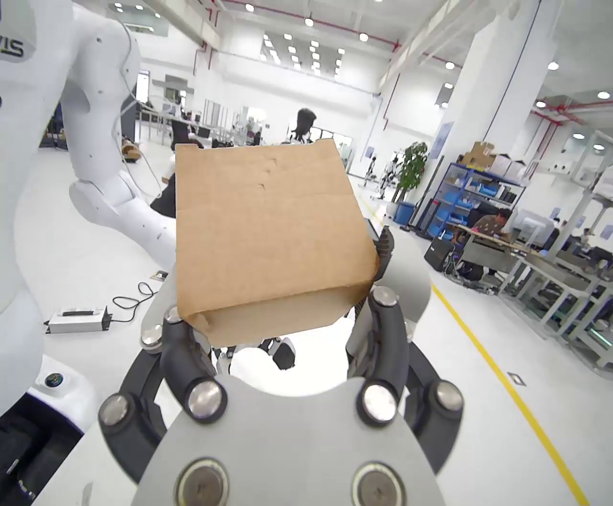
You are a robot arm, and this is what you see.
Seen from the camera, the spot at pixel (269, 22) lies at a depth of 649.2 centimeters.
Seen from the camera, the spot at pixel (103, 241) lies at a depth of 191.0 centimeters.
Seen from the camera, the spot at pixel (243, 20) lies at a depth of 678.0 centimeters.
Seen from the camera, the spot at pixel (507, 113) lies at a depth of 413.0 centimeters.
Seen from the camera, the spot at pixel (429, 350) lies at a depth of 176.9 centimeters.
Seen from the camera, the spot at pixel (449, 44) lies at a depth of 533.6 centimeters.
